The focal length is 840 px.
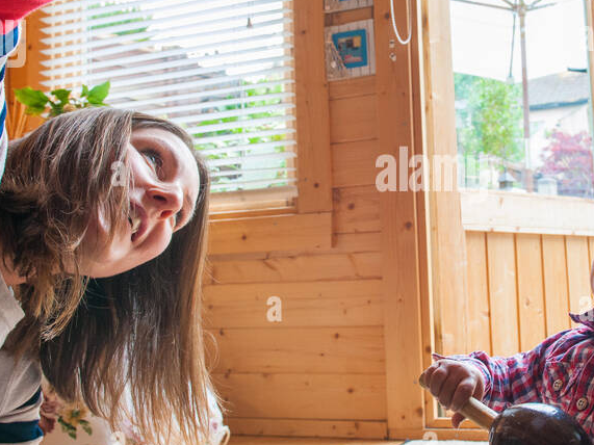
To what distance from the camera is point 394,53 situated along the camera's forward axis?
274cm

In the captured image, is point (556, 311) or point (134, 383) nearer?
point (134, 383)

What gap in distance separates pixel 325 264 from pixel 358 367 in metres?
0.36

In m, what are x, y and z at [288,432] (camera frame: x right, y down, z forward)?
(-0.02, 0.72, 2.93)

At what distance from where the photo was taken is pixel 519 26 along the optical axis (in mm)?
3024

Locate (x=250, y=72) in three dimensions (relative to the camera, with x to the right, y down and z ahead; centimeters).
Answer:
(-16, -54, 309)

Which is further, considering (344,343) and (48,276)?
(344,343)

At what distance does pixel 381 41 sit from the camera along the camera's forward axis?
278cm

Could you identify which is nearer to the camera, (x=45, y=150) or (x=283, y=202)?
(x=45, y=150)

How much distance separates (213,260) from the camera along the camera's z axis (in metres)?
3.10

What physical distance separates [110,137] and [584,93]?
8.17 ft

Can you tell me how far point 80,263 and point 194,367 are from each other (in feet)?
1.08

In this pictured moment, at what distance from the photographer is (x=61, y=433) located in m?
2.31

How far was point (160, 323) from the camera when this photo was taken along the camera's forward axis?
3.86ft

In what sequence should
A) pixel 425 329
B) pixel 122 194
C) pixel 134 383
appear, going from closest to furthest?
pixel 122 194
pixel 134 383
pixel 425 329

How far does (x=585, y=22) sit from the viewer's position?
3035mm

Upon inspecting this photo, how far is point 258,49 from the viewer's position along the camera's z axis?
3075mm

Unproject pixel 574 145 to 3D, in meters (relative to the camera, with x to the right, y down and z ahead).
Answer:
(1.04, -0.29, 3.04)

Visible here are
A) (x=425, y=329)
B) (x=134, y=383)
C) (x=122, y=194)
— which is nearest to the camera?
(x=122, y=194)

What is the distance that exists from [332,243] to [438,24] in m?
0.82

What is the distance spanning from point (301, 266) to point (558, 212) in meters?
0.95

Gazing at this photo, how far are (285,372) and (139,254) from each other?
208cm

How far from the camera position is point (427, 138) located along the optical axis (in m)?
2.71
